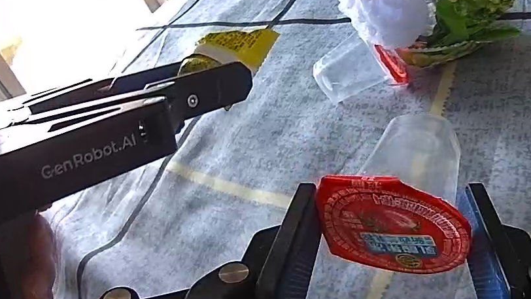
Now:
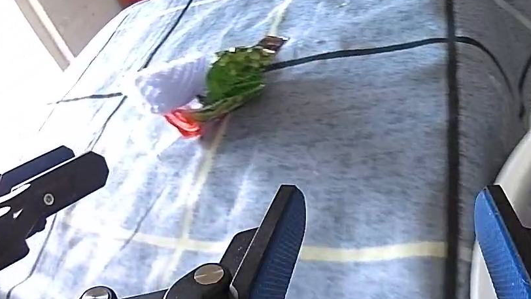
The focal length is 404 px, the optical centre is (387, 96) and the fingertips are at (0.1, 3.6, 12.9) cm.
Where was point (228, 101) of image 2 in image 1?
[464, 46]
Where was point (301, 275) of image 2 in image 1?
out of view
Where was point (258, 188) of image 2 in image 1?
[527, 162]
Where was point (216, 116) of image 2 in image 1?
[439, 63]
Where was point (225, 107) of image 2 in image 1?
[455, 53]
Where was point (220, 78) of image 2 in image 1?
[452, 15]
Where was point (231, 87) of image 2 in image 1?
[472, 29]
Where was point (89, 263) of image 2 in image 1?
[225, 239]
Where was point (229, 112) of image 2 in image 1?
[454, 61]
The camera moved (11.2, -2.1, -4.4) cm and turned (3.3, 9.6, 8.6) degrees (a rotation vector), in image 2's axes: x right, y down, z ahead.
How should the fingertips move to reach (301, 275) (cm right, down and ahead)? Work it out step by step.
In image 1: out of view, so can't triangulate
Depth by eye ≈ 17.7 cm
Right of the camera ≈ -4.1 cm
Down from the camera ≈ 8.6 cm
From the fingertips = (right, down, depth) − fingertips = (-4.1, 8.6, 17.7) − (0.1, 3.6, 12.9) = (-4.2, 5.0, 4.8) cm
Would the fingertips close on that exact spot? no
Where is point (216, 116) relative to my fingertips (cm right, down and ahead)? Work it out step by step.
In image 1: (439, 63)
Lens distortion: too large to triangulate
Depth by eye ≈ 27.2 cm
Right of the camera ≈ -12.3 cm
Down from the camera ≈ 1.5 cm
From the fingertips = (right, down, depth) − fingertips = (-12.3, 1.5, 27.2) − (0.1, 3.6, 12.9) = (-12.4, -2.1, 14.3) cm
Would the fingertips close on that exact spot? no
